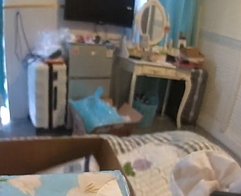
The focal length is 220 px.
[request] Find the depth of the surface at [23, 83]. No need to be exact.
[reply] 2.0 m
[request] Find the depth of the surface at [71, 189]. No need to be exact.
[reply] 0.1 m
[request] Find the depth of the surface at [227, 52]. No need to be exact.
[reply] 2.3 m
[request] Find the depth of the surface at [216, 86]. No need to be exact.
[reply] 2.4 m
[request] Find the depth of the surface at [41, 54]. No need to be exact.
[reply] 1.7 m
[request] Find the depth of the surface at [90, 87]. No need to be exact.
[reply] 2.0 m
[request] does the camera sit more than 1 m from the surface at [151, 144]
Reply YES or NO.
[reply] NO
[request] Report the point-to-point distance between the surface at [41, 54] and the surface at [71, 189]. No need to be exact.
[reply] 1.8 m
